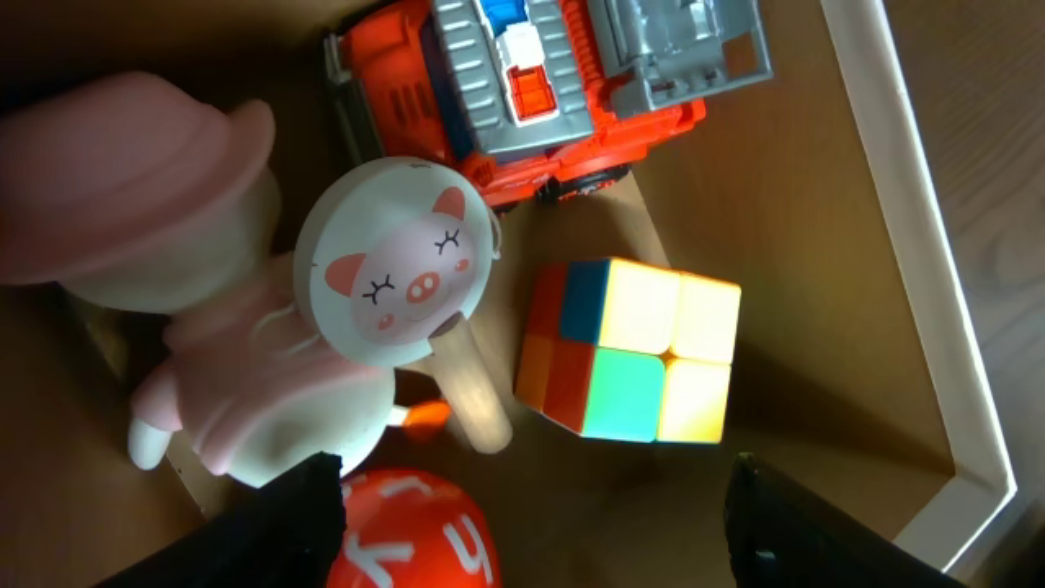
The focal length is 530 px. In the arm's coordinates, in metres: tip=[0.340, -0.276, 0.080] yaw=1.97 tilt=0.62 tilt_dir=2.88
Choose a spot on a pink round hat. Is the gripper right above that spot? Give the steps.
Pink round hat: pixel (128, 160)
Where the gripper would land: (422, 402)
Gap right in the image ≈ -0.068 m
Gap up in the image ≈ 0.059 m
Image right, in the arm's axes = (cos(yaw), sin(yaw)) = (cos(1.97), sin(1.97)) = (-0.389, 0.921)
Image up, in the arm's axes = (-sin(yaw), cos(yaw)) = (-0.921, -0.389)
Move = gap right * image right + gap up * image up = -0.068 * (-0.389, 0.921) + 0.059 * (-0.921, -0.389) = (-0.028, -0.086) m
Target = tip + move = (0.340, -0.276) + (-0.028, -0.086) = (0.312, -0.362) m
Distance to move = sqrt((-0.028)^2 + (-0.086)^2) = 0.090 m
Lined up (within 0.02 m)? 0.090 >= 0.02, so no
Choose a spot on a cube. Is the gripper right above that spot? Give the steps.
Cube: pixel (626, 358)
Where the gripper would land: (422, 402)
Gap right in the image ≈ 0.049 m
Gap up in the image ≈ 0.017 m
Image right, in the arm's axes = (cos(yaw), sin(yaw)) = (cos(1.97), sin(1.97)) = (-0.389, 0.921)
Image up, in the arm's axes = (-sin(yaw), cos(yaw)) = (-0.921, -0.389)
Move = gap right * image right + gap up * image up = 0.049 * (-0.389, 0.921) + 0.017 * (-0.921, -0.389) = (-0.035, 0.039) m
Target = tip + move = (0.340, -0.276) + (-0.035, 0.039) = (0.305, -0.237) m
Distance to move = sqrt((-0.035)^2 + 0.039^2) = 0.052 m
Lined up (within 0.02 m)? 0.052 >= 0.02, so no
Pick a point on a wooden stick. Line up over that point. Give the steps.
Wooden stick: pixel (459, 366)
Where the gripper would land: (422, 402)
Gap right in the image ≈ 0.013 m
Gap up in the image ≈ 0.011 m
Image right, in the arm's axes = (cos(yaw), sin(yaw)) = (cos(1.97), sin(1.97)) = (-0.389, 0.921)
Image up, in the arm's axes = (-sin(yaw), cos(yaw)) = (-0.921, -0.389)
Move = gap right * image right + gap up * image up = 0.013 * (-0.389, 0.921) + 0.011 * (-0.921, -0.389) = (-0.015, 0.008) m
Target = tip + move = (0.340, -0.276) + (-0.015, 0.008) = (0.325, -0.268) m
Distance to move = sqrt((-0.015)^2 + 0.008^2) = 0.017 m
Lined up before moving (within 0.02 m)? 0.017 < 0.02, so yes
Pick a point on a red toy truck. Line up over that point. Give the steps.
Red toy truck: pixel (477, 90)
Where the gripper would land: (422, 402)
Gap right in the image ≈ -0.003 m
Gap up in the image ≈ 0.077 m
Image right, in the arm's axes = (cos(yaw), sin(yaw)) = (cos(1.97), sin(1.97)) = (-0.389, 0.921)
Image up, in the arm's axes = (-sin(yaw), cos(yaw)) = (-0.921, -0.389)
Move = gap right * image right + gap up * image up = -0.003 * (-0.389, 0.921) + 0.077 * (-0.921, -0.389) = (-0.070, -0.033) m
Target = tip + move = (0.340, -0.276) + (-0.070, -0.033) = (0.270, -0.309) m
Distance to move = sqrt((-0.070)^2 + (-0.033)^2) = 0.077 m
Lined up before moving (within 0.02 m)? 0.077 >= 0.02, so no
